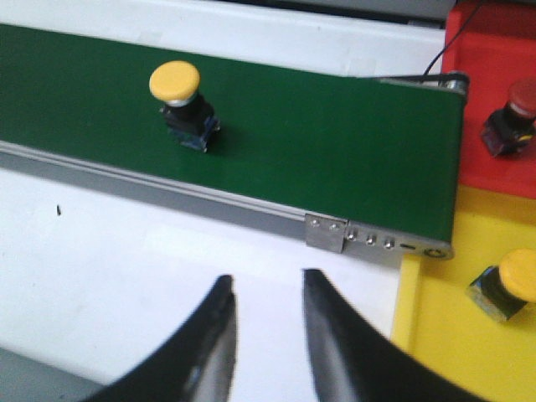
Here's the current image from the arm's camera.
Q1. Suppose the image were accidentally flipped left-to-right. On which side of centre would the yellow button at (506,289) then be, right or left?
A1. Left

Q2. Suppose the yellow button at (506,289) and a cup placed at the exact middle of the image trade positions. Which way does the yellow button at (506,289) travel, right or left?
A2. Left

